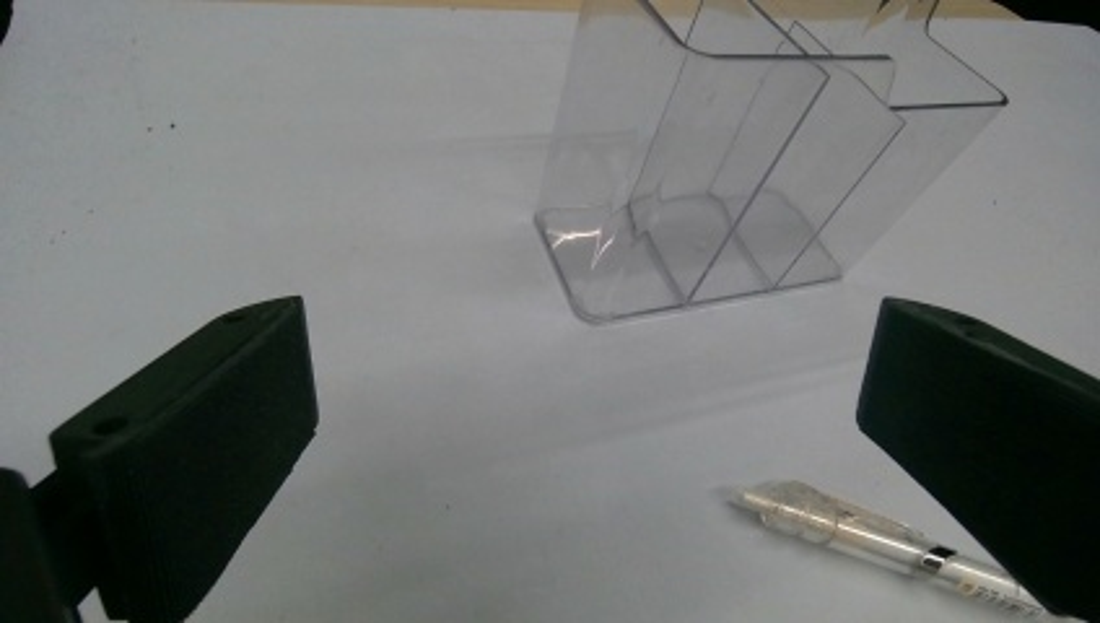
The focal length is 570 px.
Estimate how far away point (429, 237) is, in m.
0.215
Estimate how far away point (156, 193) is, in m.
0.204
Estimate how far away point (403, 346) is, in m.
0.185
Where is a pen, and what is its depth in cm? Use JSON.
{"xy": [802, 512], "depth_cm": 16.7}
